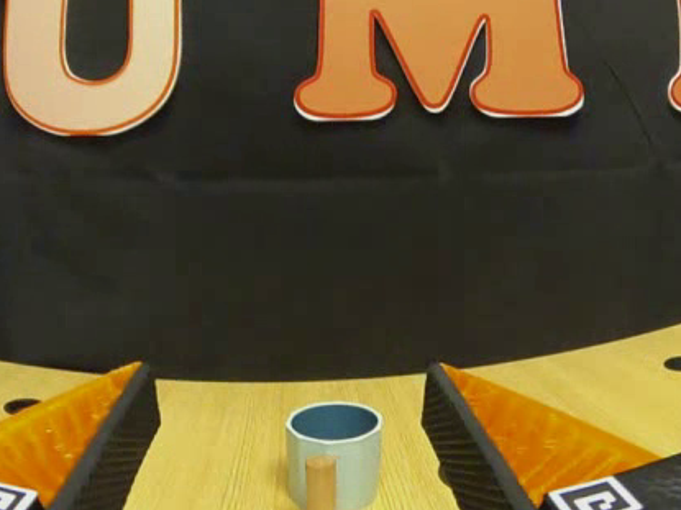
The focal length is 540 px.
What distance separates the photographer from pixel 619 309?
2.317ft

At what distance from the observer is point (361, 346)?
27.35 inches

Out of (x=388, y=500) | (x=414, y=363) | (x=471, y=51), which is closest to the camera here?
(x=388, y=500)

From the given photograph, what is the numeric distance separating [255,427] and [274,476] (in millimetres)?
104

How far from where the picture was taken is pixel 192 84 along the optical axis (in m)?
0.577

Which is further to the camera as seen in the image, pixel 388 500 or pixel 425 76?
pixel 425 76

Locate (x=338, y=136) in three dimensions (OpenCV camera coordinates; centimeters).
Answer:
(-0.1, -15.7, 60.5)

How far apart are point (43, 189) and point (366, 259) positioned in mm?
435

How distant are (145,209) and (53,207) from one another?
0.132 meters

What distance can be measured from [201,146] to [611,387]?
2.018 ft

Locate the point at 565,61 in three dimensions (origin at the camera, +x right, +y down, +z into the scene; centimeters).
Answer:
(29.5, -26.1, 58.4)

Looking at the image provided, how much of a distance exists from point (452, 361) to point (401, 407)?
0.133 meters

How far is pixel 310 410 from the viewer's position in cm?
43.9

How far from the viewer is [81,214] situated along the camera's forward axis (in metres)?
0.618

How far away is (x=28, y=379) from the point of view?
0.629 meters

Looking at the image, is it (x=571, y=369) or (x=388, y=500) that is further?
(x=571, y=369)

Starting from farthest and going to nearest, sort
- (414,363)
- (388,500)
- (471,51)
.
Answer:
1. (414,363)
2. (471,51)
3. (388,500)

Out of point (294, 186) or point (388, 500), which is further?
point (294, 186)

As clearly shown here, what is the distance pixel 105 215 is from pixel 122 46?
249 mm

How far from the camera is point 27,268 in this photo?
63.8cm

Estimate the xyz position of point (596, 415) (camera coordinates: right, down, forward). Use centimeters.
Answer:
(28.9, 22.1, 52.3)

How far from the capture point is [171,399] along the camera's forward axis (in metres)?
0.629

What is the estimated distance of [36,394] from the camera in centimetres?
59.3
